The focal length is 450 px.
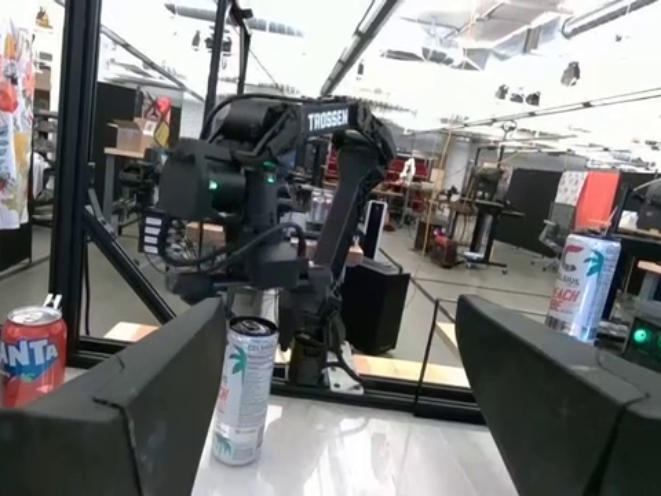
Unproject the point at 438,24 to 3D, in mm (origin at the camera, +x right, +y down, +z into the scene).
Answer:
(1125, -2345, 4735)

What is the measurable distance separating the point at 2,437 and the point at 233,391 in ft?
1.45

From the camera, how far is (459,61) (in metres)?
4.89

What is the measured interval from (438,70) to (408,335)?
306.2 centimetres

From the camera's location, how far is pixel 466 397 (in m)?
0.70

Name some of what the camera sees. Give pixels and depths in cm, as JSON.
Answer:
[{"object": "orange soda can", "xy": [33, 353], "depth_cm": 45.7}]

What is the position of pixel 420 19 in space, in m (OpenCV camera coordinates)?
(0.933, -2.377, 4.703)

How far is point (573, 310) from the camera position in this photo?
22.25 inches

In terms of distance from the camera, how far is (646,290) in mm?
3332

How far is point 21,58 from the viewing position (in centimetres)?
296.9

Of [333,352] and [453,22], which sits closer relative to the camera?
[333,352]

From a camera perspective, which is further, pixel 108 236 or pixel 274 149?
pixel 108 236

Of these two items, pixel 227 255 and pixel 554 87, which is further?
pixel 554 87

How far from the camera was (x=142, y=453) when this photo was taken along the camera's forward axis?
0.06 m

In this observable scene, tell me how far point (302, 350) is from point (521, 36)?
5015mm

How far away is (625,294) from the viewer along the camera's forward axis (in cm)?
359.3

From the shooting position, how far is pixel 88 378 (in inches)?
2.51

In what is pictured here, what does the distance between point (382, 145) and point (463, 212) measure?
446.2cm
